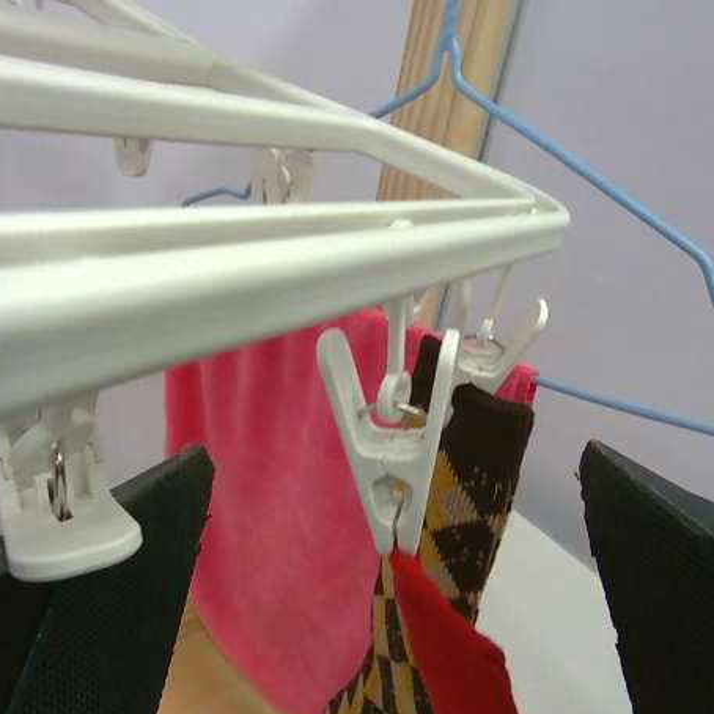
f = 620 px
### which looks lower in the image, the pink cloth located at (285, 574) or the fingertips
The pink cloth located at (285, 574)

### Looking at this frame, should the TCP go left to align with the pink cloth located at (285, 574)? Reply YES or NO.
YES

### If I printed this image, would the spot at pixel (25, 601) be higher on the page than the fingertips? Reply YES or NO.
NO

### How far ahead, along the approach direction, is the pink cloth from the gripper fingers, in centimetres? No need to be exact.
Approximately 8 cm

